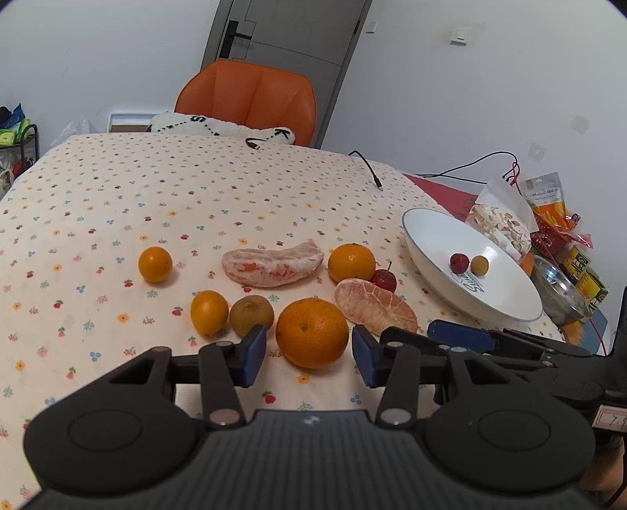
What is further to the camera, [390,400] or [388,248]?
[388,248]

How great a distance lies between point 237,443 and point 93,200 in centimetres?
29.8

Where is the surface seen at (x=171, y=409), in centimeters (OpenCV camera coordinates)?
(-3.3, 3.5, 5.7)

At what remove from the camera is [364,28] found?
4.569 ft

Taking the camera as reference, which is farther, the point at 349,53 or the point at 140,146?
the point at 349,53

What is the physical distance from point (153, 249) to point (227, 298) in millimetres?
63

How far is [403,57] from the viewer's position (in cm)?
117.4

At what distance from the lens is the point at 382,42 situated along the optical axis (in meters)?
1.284

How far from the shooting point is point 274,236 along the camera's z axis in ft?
0.915

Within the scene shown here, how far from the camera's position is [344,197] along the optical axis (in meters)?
0.420

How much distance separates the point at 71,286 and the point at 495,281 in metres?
0.457

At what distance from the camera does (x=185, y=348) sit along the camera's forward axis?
15.6 cm

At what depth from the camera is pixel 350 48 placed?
4.916 feet

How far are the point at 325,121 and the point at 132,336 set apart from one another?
1.941m

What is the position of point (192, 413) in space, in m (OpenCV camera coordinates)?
(-0.061, 0.078, 0.127)

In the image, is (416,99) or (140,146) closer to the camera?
(140,146)

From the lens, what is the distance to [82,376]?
0.115 m
